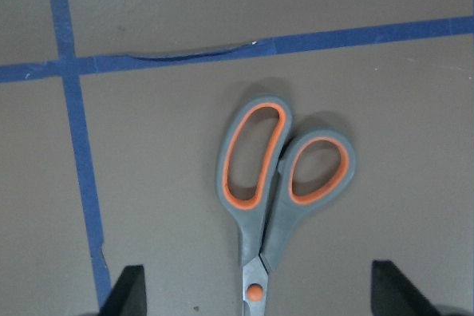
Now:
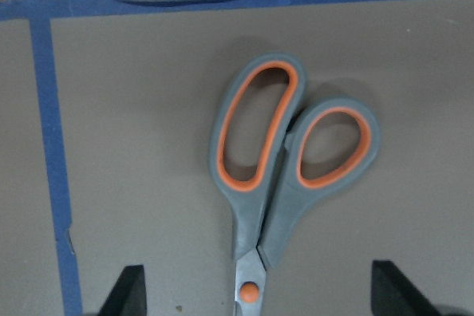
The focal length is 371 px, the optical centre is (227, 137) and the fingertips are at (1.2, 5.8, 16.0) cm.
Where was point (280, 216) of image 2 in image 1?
[277, 228]
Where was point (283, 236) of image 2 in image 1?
[281, 244]
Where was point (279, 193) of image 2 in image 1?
[275, 209]
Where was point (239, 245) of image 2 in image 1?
[244, 254]
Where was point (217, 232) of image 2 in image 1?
[225, 244]
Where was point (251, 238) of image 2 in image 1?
[254, 248]
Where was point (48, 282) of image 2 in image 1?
[85, 292]
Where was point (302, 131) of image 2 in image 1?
[292, 158]
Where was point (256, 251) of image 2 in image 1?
[259, 258]
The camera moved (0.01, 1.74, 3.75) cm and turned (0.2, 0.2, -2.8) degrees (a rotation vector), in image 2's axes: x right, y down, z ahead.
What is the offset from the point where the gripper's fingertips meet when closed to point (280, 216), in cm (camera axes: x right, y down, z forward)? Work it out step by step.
In image 1: (277, 228)
Lens distortion: small
With the camera's turn undone = (277, 228) rotated by (-0.2, -0.2, 2.8) degrees = (271, 232)
Parallax in y = 232 − 216 = 16 px
Pixels from centre = 232 − 137 = 95 px
Depth = (focal length × move down − pixels from centre × move ahead) ÷ parallax = (371 × 1.74 − 95 × 3.75) ÷ 16 = (645.54 − 356.25) ÷ 16 = 289.29 ÷ 16 = 18.1 cm
Right of the camera = (x − centre x) × depth ÷ focal length = (280 − 227) × 18.1 ÷ 371 = 2.6 cm
Down from the camera = (y − centre y) × depth ÷ focal length = (216 − 137) × 18.1 ÷ 371 = 3.9 cm
Offset = (right, down, depth) − fingertips = (2.6, 3.9, 18.1) − (1.2, 5.8, 16.0) = (1.4, -1.9, 2.1) cm
Between the fingers? no
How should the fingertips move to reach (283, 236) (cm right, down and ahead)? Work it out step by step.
In image 1: (281, 244)
Lens distortion: small
With the camera's turn undone = (281, 244) rotated by (-0.2, -0.2, 2.8) degrees = (274, 248)
Parallax in y = 248 − 236 = 12 px
Pixels from centre = 248 − 137 = 111 px
Depth = (focal length × move down − pixels from centre × move ahead) ÷ parallax = (371 × 1.74 − 111 × 3.75) ÷ 12 = (645.54 − 416.25) ÷ 12 = 229.29 ÷ 12 = 19.1 cm
Right of the camera = (x − centre x) × depth ÷ focal length = (283 − 227) × 19.1 ÷ 371 = 2.9 cm
Down from the camera = (y − centre y) × depth ÷ focal length = (236 − 137) × 19.1 ÷ 371 = 5.1 cm
Offset = (right, down, depth) − fingertips = (2.9, 5.1, 19.1) − (1.2, 5.8, 16.0) = (1.7, -0.7, 3.1) cm
Between the fingers? no
